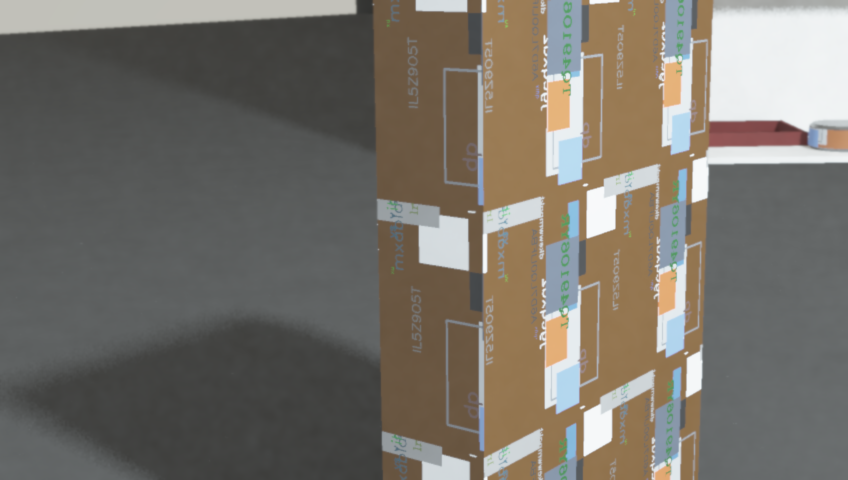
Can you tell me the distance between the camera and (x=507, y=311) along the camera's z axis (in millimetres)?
547

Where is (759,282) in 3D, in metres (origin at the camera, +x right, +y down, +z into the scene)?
(0.289, 0.037, 1.167)

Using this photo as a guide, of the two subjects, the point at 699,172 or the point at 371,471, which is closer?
the point at 699,172

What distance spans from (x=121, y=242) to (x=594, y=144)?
2.826 feet

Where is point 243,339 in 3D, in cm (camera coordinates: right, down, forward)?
(-13.5, 7.5, 101.7)

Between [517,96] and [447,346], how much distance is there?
0.342 feet

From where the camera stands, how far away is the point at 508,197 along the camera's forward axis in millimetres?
538

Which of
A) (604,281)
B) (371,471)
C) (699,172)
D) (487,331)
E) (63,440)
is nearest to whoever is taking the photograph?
(487,331)

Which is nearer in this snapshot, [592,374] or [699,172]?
[592,374]

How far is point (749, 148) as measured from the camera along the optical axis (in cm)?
187.2

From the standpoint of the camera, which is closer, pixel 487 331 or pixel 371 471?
pixel 487 331

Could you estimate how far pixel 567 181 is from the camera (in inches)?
22.52

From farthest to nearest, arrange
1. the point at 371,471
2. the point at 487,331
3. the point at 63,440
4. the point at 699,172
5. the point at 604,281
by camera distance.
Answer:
the point at 63,440 > the point at 371,471 > the point at 699,172 > the point at 604,281 > the point at 487,331

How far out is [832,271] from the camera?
1202mm

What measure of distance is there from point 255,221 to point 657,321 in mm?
855

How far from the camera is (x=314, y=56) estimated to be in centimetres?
364.6

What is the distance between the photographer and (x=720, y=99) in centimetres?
203.4

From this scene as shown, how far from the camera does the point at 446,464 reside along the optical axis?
1.835 feet

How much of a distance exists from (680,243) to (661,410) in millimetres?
83

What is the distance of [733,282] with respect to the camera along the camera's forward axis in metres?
1.168

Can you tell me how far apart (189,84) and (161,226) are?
5.093 feet

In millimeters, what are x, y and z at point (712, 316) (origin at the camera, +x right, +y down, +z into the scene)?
(226, 60, 1063)

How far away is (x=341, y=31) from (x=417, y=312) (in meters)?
4.234
